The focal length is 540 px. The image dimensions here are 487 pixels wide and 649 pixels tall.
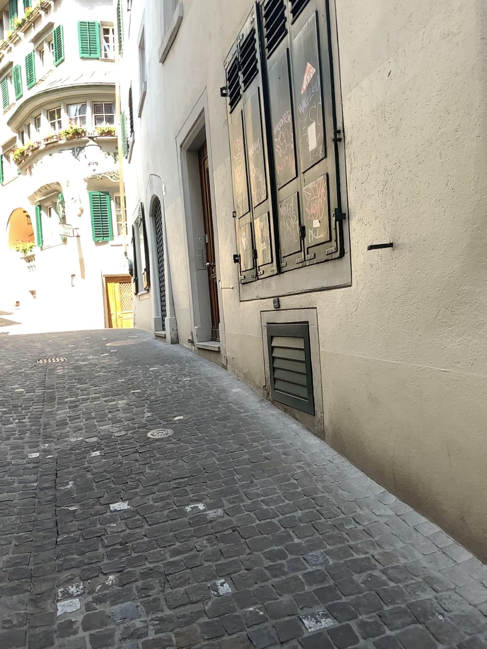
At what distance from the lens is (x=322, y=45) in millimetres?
3086

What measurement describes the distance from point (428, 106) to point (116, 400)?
142 inches

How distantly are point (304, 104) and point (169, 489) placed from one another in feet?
7.98

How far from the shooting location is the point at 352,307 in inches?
118

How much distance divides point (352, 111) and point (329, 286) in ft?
3.26

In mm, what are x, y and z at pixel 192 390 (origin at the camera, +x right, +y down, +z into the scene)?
(-472, 619, 4941)

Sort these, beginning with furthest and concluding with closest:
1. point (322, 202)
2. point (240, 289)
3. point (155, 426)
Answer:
1. point (240, 289)
2. point (155, 426)
3. point (322, 202)

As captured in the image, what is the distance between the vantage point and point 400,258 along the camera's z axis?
2479 millimetres

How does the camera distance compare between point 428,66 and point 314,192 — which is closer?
point 428,66

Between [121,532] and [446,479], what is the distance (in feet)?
4.92

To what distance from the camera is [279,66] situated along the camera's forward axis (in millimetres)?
3814

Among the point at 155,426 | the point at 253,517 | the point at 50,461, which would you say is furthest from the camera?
the point at 155,426

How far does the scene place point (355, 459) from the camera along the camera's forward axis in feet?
10.2

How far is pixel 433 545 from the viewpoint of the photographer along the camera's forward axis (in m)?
2.29

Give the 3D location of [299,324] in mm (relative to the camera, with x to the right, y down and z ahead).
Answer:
(384, 13, 3791)

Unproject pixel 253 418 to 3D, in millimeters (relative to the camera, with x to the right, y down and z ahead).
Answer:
(69, 720, 4074)

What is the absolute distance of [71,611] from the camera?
6.67 ft

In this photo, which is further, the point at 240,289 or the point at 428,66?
the point at 240,289

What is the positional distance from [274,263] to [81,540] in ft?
7.74

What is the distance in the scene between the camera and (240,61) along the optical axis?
14.9 ft

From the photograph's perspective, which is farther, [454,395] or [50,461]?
[50,461]

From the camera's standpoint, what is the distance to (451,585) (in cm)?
203

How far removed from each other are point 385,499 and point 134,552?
1233 millimetres
